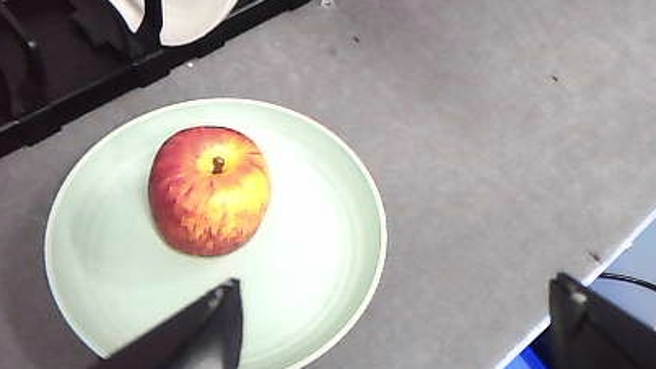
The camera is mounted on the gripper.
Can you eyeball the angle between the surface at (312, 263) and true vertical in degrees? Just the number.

87

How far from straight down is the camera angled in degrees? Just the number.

32

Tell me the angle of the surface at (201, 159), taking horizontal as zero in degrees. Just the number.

22

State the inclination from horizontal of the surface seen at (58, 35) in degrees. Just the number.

1

